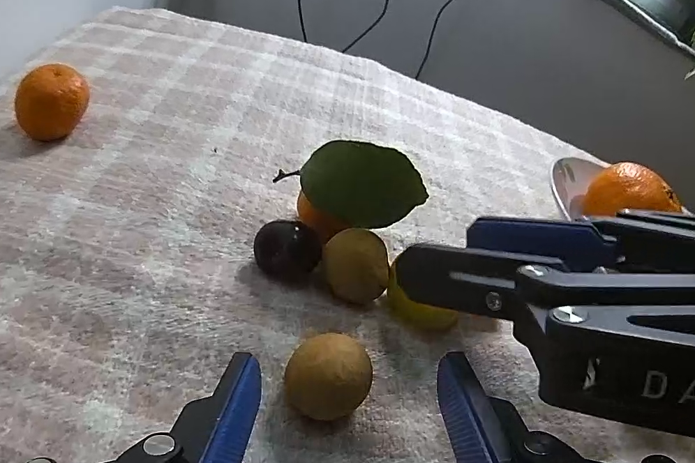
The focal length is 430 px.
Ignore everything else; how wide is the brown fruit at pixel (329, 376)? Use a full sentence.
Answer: The real-world width of the brown fruit at pixel (329, 376) is close to 2.6 centimetres.
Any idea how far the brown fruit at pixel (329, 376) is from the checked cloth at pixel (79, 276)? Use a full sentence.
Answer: The 3D distance between the brown fruit at pixel (329, 376) and the checked cloth at pixel (79, 276) comes to 9.2 centimetres.
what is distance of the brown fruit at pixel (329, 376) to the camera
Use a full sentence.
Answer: Along the camera's viewing axis, the brown fruit at pixel (329, 376) is 11.5 centimetres out.
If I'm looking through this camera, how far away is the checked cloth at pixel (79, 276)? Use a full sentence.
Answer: Relative to the camera, the checked cloth at pixel (79, 276) sits at a depth of 12.7 centimetres.
